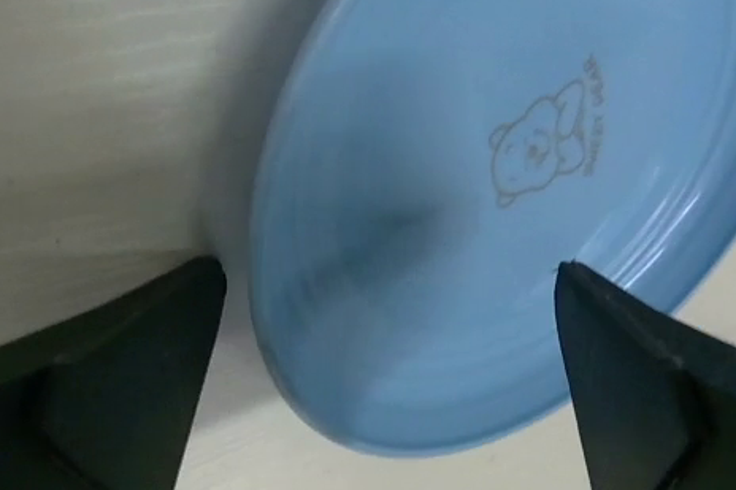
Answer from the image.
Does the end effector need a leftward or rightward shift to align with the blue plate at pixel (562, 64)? Right.
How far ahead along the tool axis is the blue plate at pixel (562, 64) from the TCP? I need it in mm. 60 mm.
